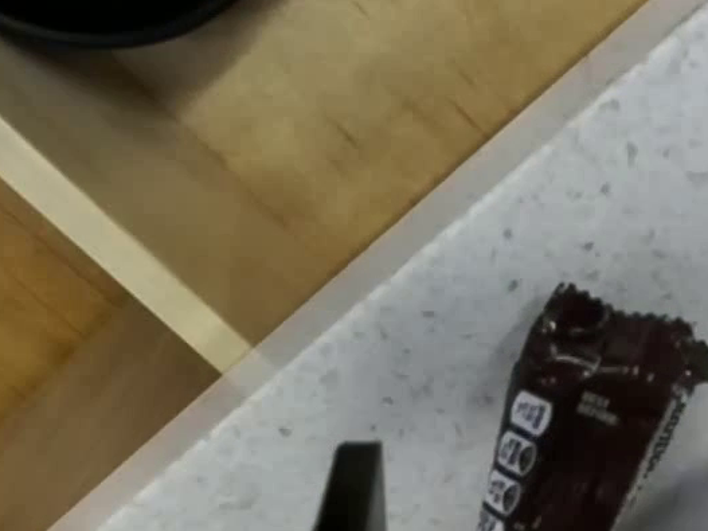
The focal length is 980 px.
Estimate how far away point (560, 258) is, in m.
0.193
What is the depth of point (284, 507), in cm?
21.8
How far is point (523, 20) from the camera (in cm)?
31.9
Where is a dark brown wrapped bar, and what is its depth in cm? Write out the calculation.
Location: (582, 456)
Endpoints: (499, 428), (628, 504)
Size in pixels = sqrt((628 - 499)^2 + (504 - 428)^2) = 150 px
True size: about 2.9 cm
Distance from the camera = focal length * true size / size in pixels = 980 * 2.9 / 150 = 18.9 cm
